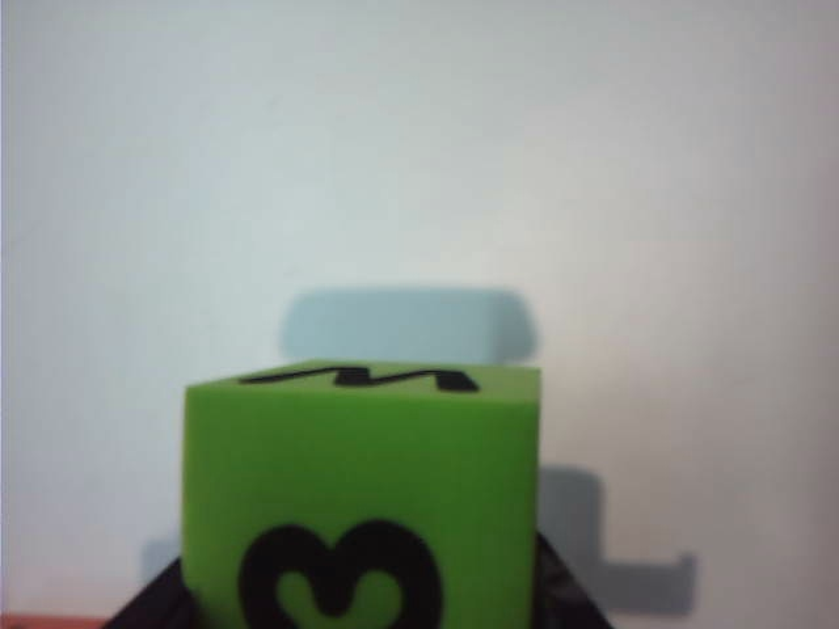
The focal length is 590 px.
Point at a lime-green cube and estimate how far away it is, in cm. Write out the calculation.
Location: (359, 494)
Edge pixels: (184, 494), (535, 494)
Apparent size = 535 − 184 = 351 px
True size ≈ 4.8 cm
Distance from the camera = focal length × true size / apparent size = 590 × 4.8 / 351 = 8.1 cm
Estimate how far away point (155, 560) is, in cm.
21.6
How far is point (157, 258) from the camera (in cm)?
21.4
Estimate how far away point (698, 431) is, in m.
0.190
